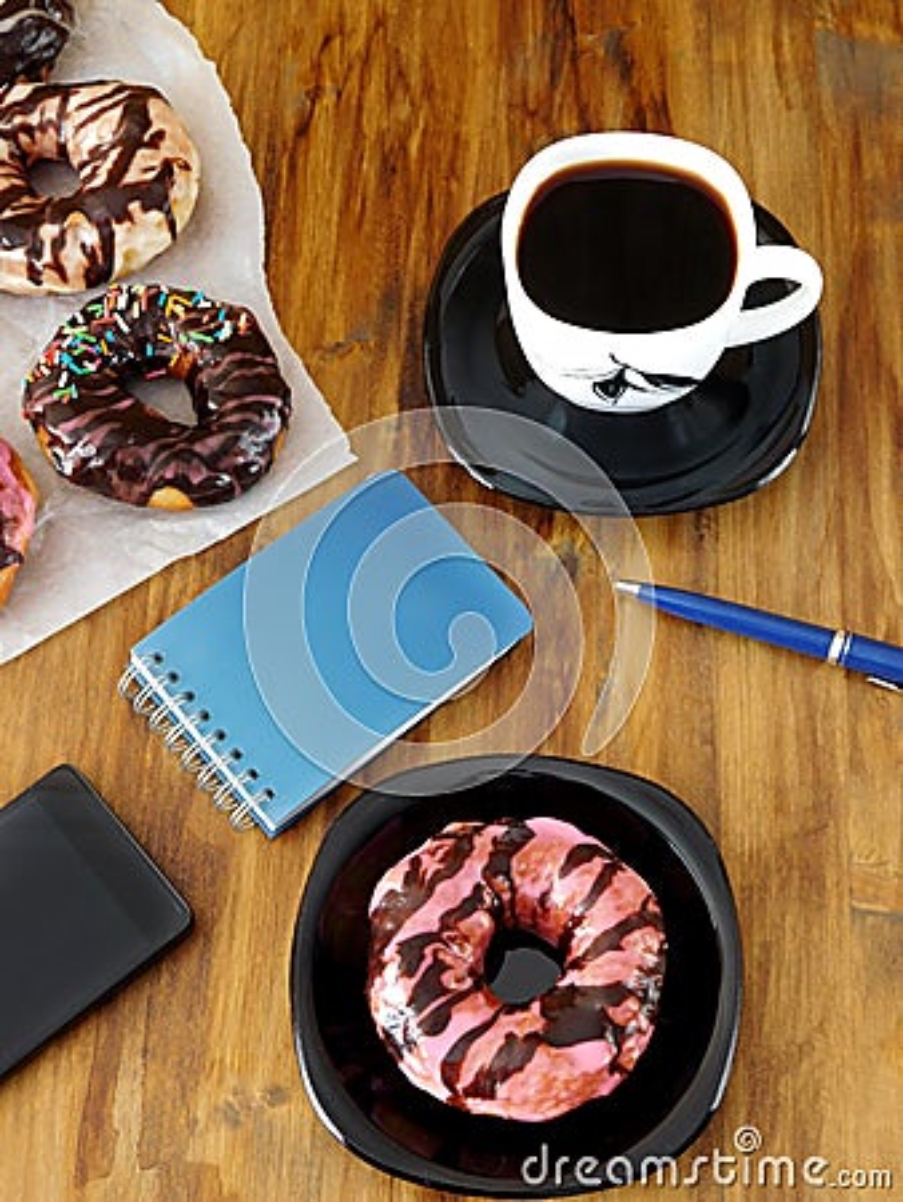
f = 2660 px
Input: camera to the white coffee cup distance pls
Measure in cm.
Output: 89.4 cm.
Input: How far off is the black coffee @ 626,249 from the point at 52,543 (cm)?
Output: 22.4 cm.
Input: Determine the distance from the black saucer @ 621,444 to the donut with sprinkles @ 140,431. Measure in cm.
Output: 16.7 cm.
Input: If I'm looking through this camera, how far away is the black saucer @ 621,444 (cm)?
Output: 92.3 cm.
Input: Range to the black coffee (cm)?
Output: 89.8 cm.
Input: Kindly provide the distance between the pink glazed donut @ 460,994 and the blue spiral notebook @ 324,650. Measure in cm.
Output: 13.8 cm.
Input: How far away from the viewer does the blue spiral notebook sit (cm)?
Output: 89.6 cm.
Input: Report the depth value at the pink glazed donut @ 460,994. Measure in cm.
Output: 81.7 cm.
